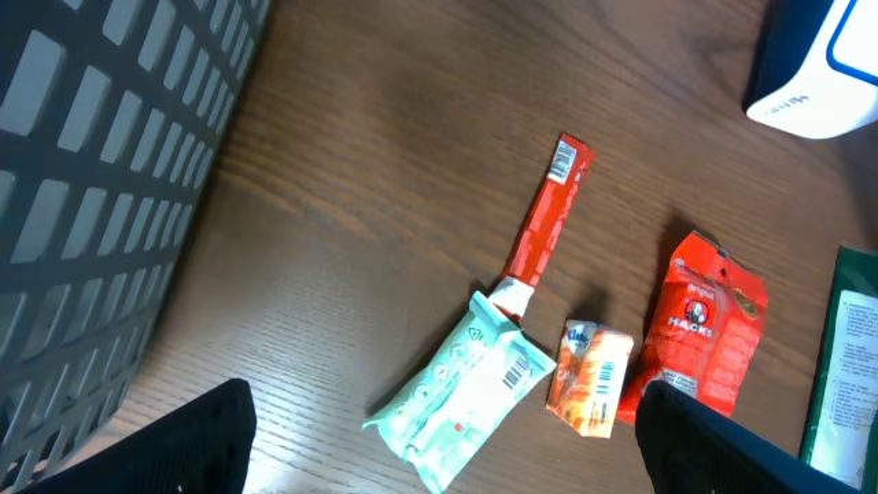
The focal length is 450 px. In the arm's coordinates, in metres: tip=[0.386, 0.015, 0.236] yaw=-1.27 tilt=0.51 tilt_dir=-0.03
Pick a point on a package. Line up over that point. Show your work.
Package: at (708, 317)
Where the gripper would land: (380, 299)
Offset right in the image ≈ 0.242 m
Offset up in the image ≈ -0.009 m
Image right, in the arm's axes = (cos(yaw), sin(yaw)) = (cos(-1.27), sin(-1.27)) = (0.296, -0.955)
Image up, in the arm's axes = (-sin(yaw), cos(yaw)) = (0.955, 0.296)
Move = offset right * image right + offset up * image up = 0.242 * (0.296, -0.955) + (-0.009) * (0.955, 0.296) = (0.063, -0.234) m
Target = tip + move = (0.386, 0.015) + (0.063, -0.234) = (0.449, -0.219) m
Length of the move = sqrt(0.063^2 + (-0.234)^2) = 0.242 m
Already lined up (within 0.02 m)? 0.242 >= 0.02, so no
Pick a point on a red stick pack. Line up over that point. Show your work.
Red stick pack: at (571, 162)
Where the gripper would land: (380, 299)
Offset right in the image ≈ 0.147 m
Offset up in the image ≈ 0.109 m
Image right, in the arm's axes = (cos(yaw), sin(yaw)) = (cos(-1.27), sin(-1.27)) = (0.296, -0.955)
Image up, in the arm's axes = (-sin(yaw), cos(yaw)) = (0.955, 0.296)
Move = offset right * image right + offset up * image up = 0.147 * (0.296, -0.955) + 0.109 * (0.955, 0.296) = (0.148, -0.108) m
Target = tip + move = (0.386, 0.015) + (0.148, -0.108) = (0.534, -0.093) m
Length of the move = sqrt(0.148^2 + (-0.108)^2) = 0.183 m
Already lined up (within 0.02 m)? 0.183 >= 0.02, so no
